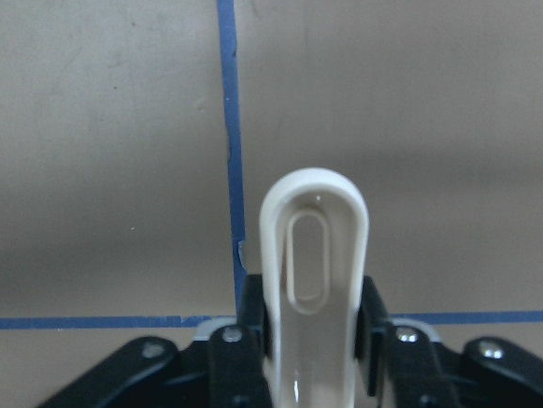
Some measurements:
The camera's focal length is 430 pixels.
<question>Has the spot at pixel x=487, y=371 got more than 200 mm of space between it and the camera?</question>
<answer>Nope.</answer>
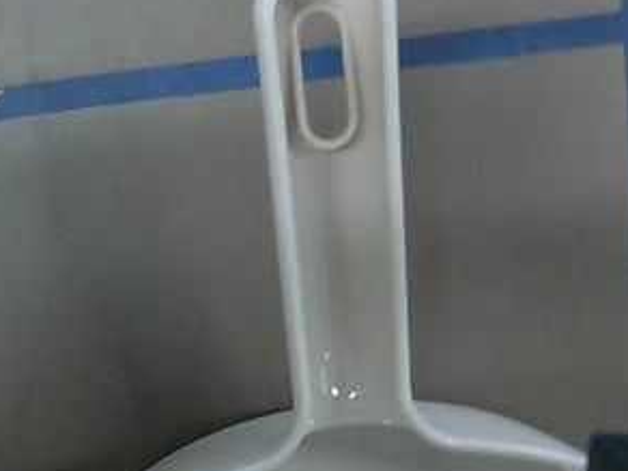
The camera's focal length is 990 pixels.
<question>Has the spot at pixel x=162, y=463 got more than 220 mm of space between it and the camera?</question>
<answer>Yep.</answer>
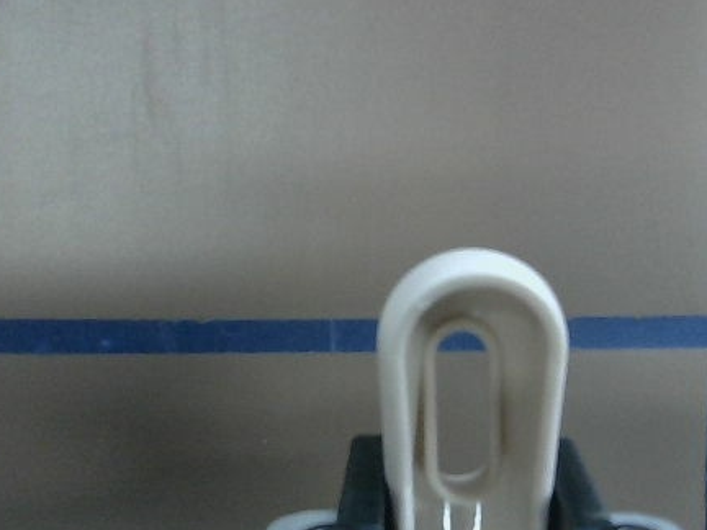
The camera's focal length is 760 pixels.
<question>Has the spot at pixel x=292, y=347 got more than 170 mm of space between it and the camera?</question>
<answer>Yep.</answer>
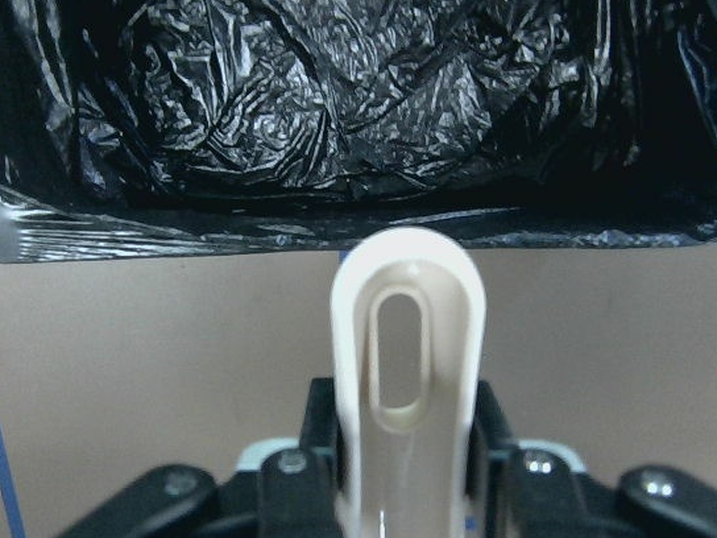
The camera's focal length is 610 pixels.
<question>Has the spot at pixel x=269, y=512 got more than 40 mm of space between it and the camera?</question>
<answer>Yep.</answer>
